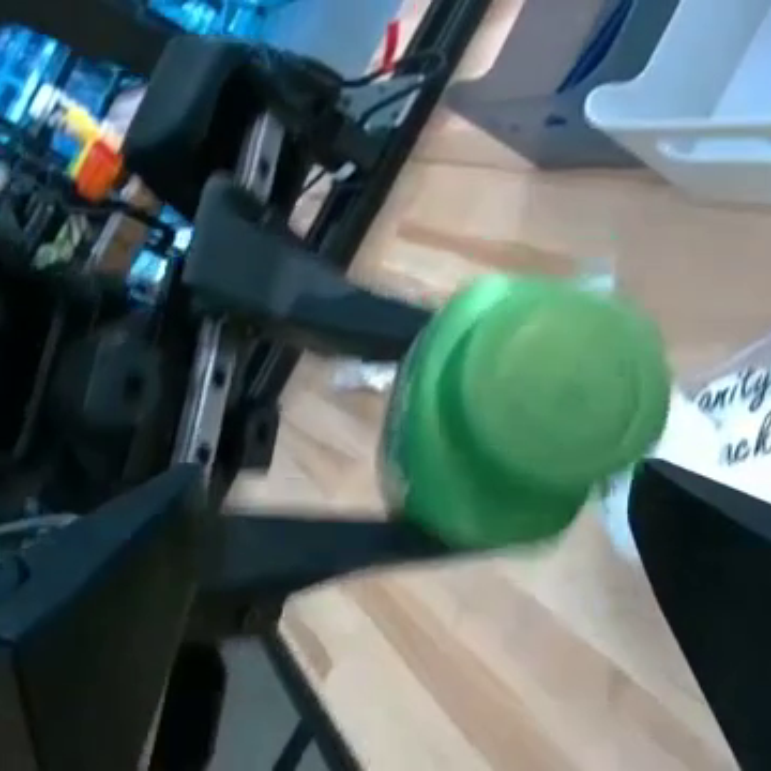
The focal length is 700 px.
Hand cam up/down from the gripper's centerline for the green bottle near (530, 403): up
jaw tip to the grey tray near (510, 103) distance: 35.6 centimeters
side shift to align with the green bottle near (530, 403): right: 0.7 centimeters
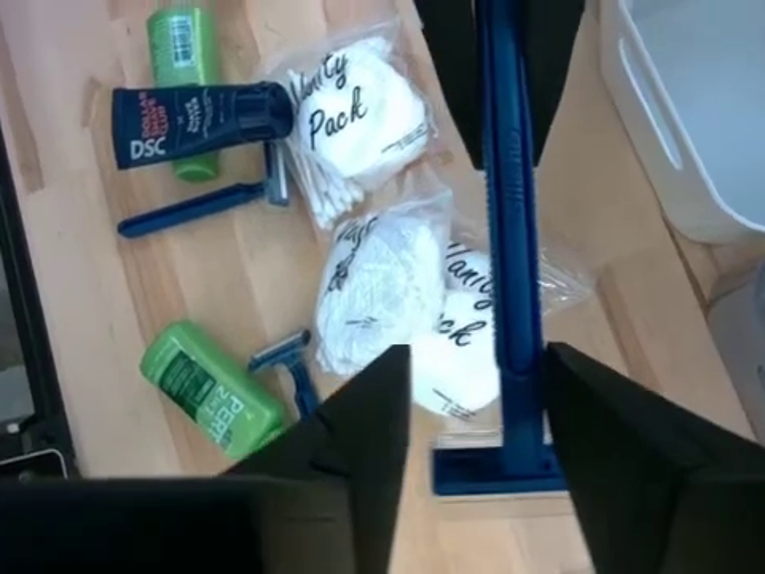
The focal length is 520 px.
Hand cam up/down from the gripper's centerline for the dark tube: up
jaw tip to the green bottle near (193, 372) distance: 21.4 centimeters
side shift to align with the dark tube: left: 14.2 centimeters
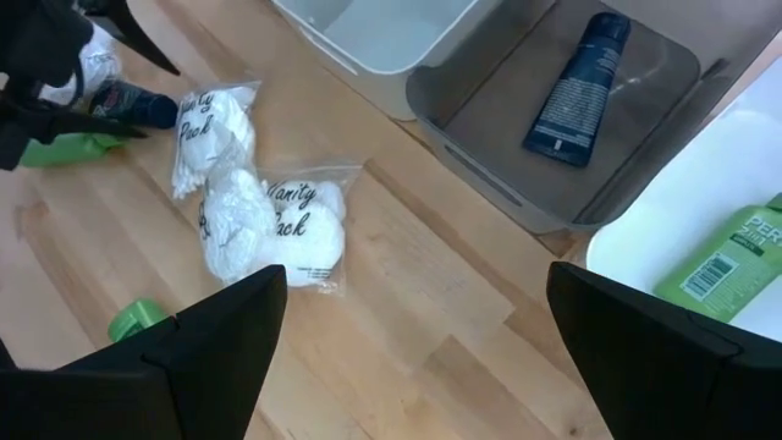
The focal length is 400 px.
Hand cam up/down from the gripper's centerline for the bag near (213, 120): up
jaw tip to the green bottle near (731, 268) distance: 21.5 centimeters
side shift to align with the bag near (213, 120): left: 14.9 centimeters
